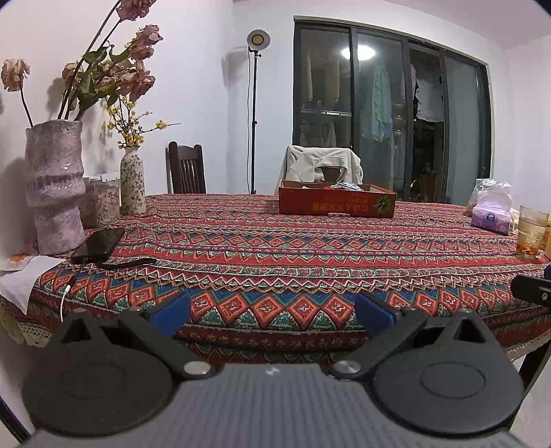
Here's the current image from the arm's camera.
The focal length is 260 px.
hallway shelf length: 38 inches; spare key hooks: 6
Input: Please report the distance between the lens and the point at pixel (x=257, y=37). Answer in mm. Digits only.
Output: 1596
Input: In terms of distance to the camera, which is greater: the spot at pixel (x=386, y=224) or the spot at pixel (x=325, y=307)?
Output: spot at pixel (x=386, y=224)
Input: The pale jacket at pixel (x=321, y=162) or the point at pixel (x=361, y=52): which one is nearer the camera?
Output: pale jacket
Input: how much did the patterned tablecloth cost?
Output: i can't tell its price from a photo.
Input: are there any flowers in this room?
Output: yes, there are
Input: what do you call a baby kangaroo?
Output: a joey
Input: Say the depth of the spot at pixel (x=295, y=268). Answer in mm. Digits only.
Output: 348
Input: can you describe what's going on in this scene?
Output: a big table covered with a red, black and blue-green patterned cloth fills most of the view, with vases of flowers along the left side. a box sits at the far end of the table, and behind it there's a tall dark-framed glass wardrobe with clothes hanging inside. the dark gripper fingers are at the bottom of the picture.
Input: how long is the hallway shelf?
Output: 38 inches
